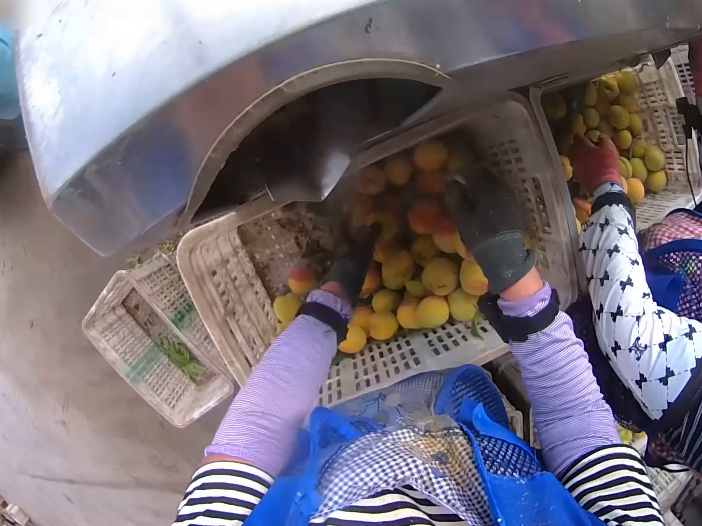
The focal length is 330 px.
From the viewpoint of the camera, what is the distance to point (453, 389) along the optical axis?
37.6cm

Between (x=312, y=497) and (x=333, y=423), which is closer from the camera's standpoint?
(x=312, y=497)

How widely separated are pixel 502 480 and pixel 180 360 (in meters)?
1.331

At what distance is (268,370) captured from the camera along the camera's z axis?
0.352 meters

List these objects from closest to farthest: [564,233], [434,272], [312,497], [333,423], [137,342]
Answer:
1. [312,497]
2. [333,423]
3. [564,233]
4. [434,272]
5. [137,342]

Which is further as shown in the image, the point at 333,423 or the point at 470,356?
the point at 470,356

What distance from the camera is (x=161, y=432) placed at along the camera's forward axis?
1412 mm

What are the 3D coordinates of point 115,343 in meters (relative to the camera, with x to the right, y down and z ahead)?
(-0.892, 0.317, 1.000)

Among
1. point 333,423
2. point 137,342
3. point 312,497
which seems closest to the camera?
point 312,497

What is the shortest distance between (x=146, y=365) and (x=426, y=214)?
1167mm

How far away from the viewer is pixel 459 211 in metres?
0.352

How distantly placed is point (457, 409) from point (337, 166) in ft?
1.007

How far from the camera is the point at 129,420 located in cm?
147.9

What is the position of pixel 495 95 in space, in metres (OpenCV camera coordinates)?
(0.190, -0.216, 0.361)

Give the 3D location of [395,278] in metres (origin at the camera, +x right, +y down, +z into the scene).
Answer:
(0.083, 0.030, 0.625)

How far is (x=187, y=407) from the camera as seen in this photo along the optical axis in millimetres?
1108

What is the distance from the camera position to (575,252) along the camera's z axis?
43.5cm

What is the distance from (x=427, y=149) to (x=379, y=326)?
1.129 feet

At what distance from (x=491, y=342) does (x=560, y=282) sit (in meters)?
0.154

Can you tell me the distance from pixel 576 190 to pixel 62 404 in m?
3.053

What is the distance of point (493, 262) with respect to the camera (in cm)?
31.3

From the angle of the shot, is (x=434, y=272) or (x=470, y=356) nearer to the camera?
(x=470, y=356)

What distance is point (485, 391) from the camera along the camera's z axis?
16.04 inches
